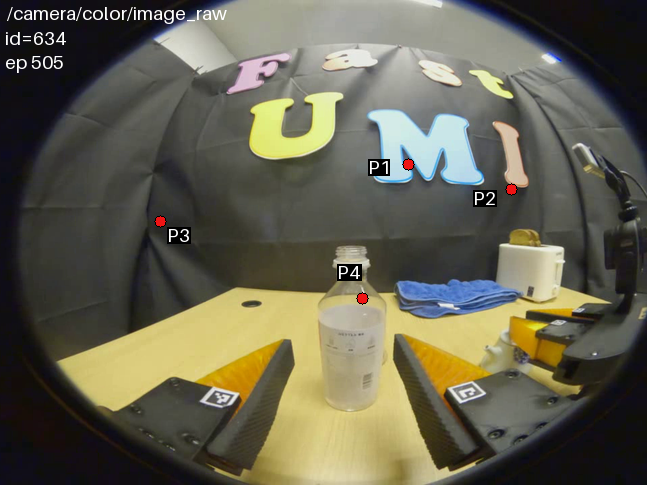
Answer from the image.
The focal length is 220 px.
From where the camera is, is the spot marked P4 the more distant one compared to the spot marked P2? No
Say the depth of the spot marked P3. 0.718 m
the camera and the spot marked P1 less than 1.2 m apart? Yes
